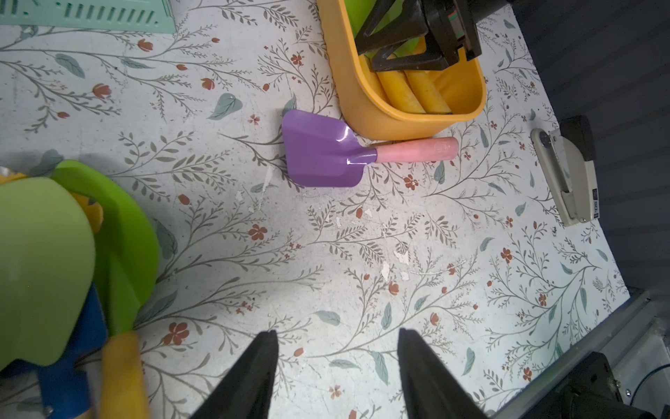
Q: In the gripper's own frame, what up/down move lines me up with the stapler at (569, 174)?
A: The up/down offset of the stapler at (569, 174) from the tool axis, in gripper coordinates, is 2.6 centimeters down.
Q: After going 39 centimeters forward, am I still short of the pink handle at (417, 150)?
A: no
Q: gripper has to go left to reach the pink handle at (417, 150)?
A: no
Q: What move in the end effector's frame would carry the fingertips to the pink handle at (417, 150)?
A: Move 9.2 centimeters to the right, 2.6 centimeters up and 19.5 centimeters forward.
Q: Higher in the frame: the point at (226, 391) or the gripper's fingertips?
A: The gripper's fingertips are higher in the frame.
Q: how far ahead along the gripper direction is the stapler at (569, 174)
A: Roughly 27.2 centimeters.
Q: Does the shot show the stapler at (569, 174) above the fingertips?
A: Yes.
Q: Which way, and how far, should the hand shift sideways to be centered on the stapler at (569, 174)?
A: 35.3 centimeters to the right, approximately.
